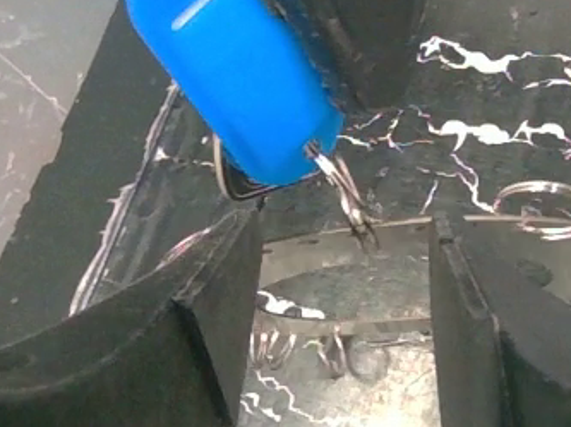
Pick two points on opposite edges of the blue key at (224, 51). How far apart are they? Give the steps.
Physical span ≈ 1.6 cm
Edge pixels: (178, 85), (273, 15)
Apparent span = sqrt((273 - 178)^2 + (85 - 15)^2) = 118 px
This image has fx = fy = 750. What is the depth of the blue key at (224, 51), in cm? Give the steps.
Depth = focal length * physical span / apparent span = 750 * 1.6 / 118 = 10.2 cm
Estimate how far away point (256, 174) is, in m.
0.11
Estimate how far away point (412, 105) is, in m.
0.34
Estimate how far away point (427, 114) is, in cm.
33.2
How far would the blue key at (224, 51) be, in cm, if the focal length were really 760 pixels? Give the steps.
Depth = focal length * physical span / apparent span = 760 * 1.6 / 118 = 10.3 cm
